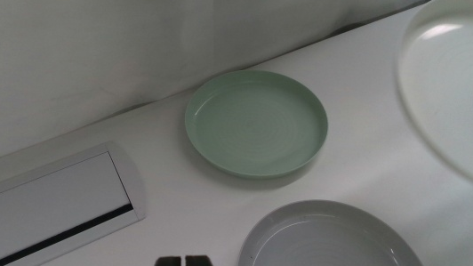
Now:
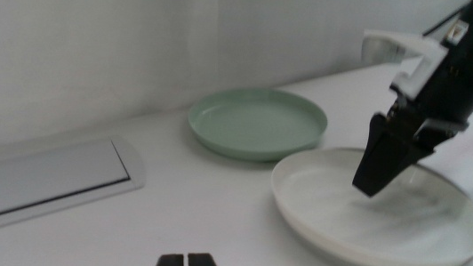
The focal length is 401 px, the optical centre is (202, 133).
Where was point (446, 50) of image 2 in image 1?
moved
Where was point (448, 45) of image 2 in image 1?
moved
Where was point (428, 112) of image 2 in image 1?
moved
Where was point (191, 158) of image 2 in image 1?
[190, 176]
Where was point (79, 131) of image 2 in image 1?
[74, 134]
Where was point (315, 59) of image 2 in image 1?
[319, 16]
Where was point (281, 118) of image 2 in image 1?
[280, 116]
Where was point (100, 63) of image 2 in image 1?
[86, 71]
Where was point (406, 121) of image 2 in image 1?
moved
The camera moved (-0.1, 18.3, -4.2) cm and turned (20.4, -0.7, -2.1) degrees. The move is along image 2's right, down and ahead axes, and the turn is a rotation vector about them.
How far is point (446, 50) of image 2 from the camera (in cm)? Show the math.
Same point in image 1: it moved, so can't triangulate
Depth by eye ≈ 31.0 cm
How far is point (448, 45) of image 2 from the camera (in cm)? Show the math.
Same point in image 1: it moved, so can't triangulate
Depth by eye ≈ 30.9 cm
